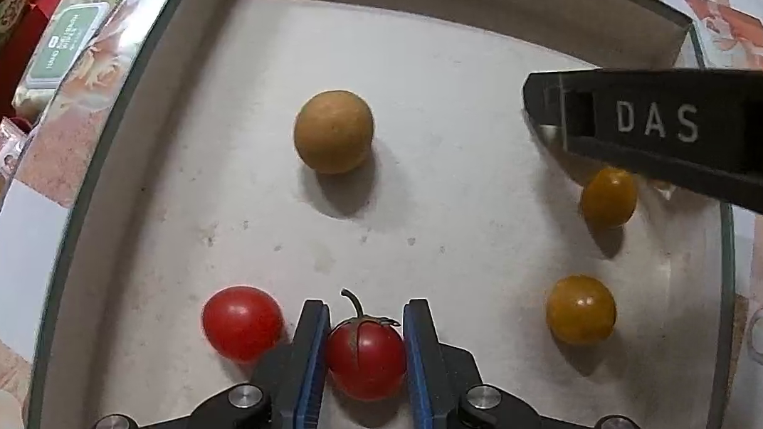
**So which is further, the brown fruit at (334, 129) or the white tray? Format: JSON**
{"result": "white tray"}

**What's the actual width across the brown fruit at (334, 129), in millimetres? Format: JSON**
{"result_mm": 24}

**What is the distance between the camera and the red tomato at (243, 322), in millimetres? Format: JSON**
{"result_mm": 112}

